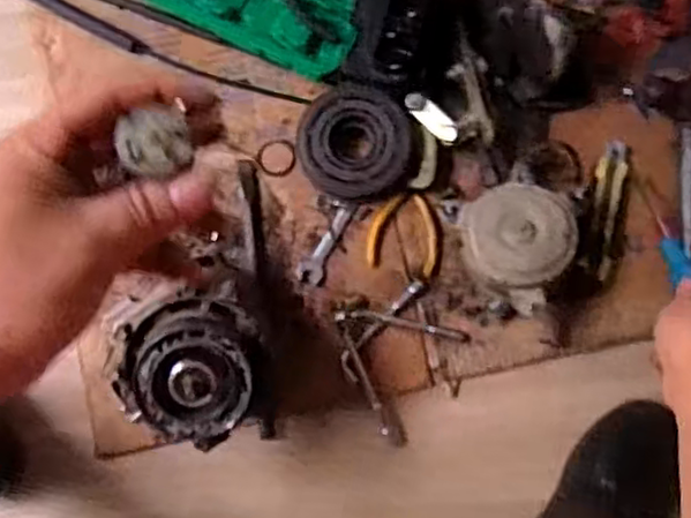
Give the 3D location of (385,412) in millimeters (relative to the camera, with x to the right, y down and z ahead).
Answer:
(38, 147, 756)

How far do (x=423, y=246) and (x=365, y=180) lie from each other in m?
0.091

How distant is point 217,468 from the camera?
738 millimetres

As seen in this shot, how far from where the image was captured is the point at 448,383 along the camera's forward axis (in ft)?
2.516

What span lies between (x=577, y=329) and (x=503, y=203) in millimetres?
157

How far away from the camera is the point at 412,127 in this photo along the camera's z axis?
767 mm

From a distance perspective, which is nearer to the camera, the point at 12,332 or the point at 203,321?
the point at 12,332

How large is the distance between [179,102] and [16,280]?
0.087m

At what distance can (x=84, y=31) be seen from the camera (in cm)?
80.4

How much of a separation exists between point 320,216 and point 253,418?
0.686ft

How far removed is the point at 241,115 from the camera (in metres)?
0.790

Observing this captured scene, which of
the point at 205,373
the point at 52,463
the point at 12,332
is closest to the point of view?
the point at 12,332

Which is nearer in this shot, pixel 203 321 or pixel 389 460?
pixel 203 321

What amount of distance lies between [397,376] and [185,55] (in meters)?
0.397

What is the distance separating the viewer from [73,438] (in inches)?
29.07

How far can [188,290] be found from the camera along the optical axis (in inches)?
23.62

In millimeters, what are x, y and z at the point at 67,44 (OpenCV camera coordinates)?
(-299, -231, 804)

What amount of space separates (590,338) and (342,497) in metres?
0.290

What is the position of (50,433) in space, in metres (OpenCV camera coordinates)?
(-0.282, 0.165, 0.737)

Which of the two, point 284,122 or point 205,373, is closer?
point 205,373

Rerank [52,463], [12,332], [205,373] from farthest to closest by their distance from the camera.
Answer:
1. [52,463]
2. [205,373]
3. [12,332]

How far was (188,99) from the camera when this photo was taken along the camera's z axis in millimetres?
286

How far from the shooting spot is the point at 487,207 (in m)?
0.727
